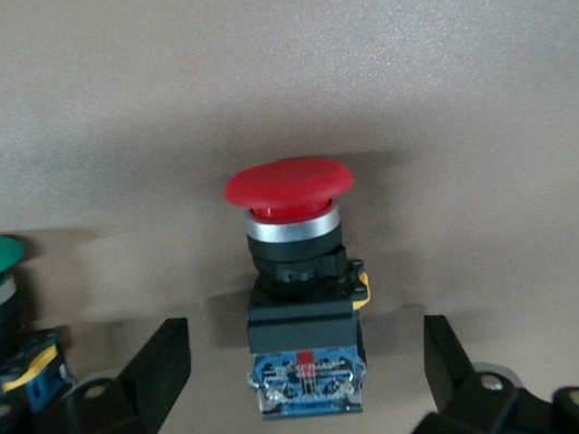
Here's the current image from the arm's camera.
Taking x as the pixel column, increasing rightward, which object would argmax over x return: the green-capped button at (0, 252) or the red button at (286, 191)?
the red button
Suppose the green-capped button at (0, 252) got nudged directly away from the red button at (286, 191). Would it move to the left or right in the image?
left
